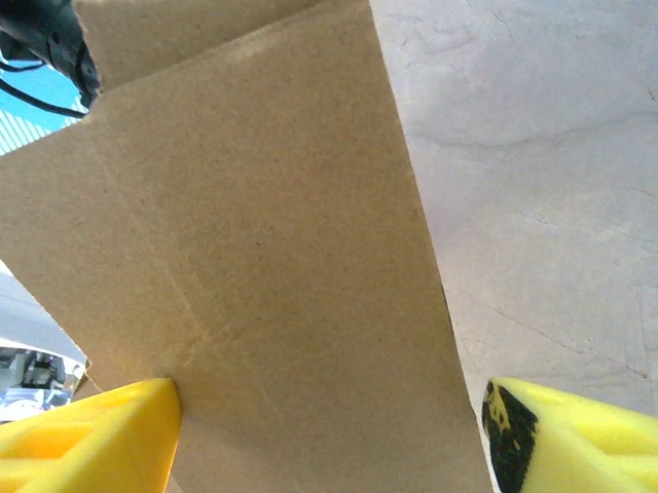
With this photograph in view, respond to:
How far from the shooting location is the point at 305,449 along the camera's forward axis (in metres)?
0.104

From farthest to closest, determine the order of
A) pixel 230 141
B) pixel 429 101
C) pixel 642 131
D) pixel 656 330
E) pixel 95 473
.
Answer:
pixel 429 101
pixel 642 131
pixel 656 330
pixel 230 141
pixel 95 473

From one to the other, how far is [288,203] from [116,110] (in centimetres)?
3.9

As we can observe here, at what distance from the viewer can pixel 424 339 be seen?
95mm

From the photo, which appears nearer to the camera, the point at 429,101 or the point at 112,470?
the point at 112,470

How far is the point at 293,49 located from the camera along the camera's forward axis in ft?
0.255

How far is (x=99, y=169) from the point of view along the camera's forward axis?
82 millimetres

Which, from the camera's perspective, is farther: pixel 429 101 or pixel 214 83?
pixel 429 101

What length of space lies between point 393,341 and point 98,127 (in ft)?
0.256

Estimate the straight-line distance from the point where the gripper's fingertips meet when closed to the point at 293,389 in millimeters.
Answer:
10

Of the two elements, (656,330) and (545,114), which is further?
(545,114)

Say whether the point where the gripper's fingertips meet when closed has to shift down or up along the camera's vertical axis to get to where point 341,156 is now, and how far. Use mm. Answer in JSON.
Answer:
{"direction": "up", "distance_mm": 55}

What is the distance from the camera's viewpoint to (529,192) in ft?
1.099

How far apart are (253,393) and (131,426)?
30mm

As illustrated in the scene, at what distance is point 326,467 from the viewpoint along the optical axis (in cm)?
10.6

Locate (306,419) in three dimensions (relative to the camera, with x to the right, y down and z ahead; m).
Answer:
(-0.004, 0.043, 0.100)

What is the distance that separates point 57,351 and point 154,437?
1.413 ft

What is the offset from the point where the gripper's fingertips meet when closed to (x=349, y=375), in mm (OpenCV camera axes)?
(4, -4, 4)

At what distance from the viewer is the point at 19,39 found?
0.245 metres

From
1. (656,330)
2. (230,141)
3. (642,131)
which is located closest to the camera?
(230,141)

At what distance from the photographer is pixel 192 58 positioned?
78 mm

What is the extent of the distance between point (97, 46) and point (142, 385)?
0.068 metres

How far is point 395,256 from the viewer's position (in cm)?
9.3

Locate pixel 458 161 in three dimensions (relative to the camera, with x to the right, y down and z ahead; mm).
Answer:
(131, -84, 395)

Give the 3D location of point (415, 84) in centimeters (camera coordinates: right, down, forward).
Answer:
(10.6, -19.0, 46.8)

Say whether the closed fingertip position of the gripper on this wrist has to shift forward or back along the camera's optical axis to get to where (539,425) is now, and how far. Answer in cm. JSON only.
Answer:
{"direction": "back", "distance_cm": 2.2}

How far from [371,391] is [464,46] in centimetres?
44.2
